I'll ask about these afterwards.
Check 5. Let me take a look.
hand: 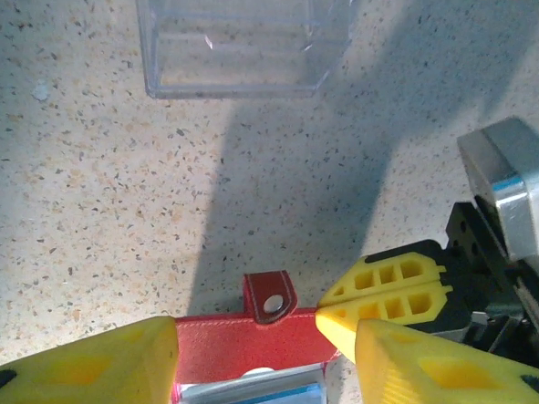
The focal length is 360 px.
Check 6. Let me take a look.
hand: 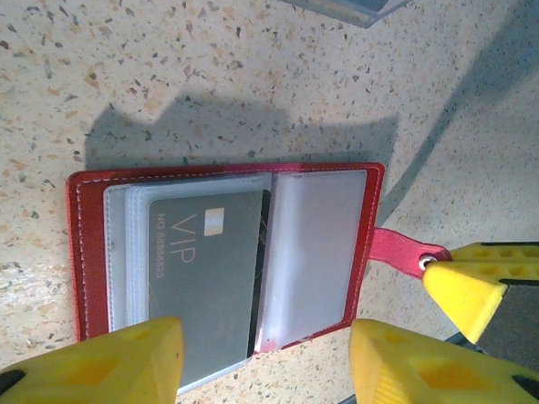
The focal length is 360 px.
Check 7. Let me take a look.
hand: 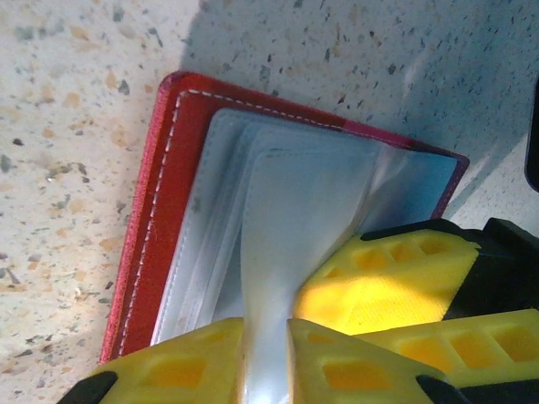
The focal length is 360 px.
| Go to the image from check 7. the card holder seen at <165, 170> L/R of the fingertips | Left |
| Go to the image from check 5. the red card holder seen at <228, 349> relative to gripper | 0.7 inches left, 3.0 inches down and 2.4 inches forward |
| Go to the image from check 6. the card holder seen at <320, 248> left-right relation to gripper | Right |
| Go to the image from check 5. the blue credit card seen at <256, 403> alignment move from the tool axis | 0.2 inches left and 5.1 inches down |
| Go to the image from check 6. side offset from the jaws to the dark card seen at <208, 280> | 0.9 inches left |
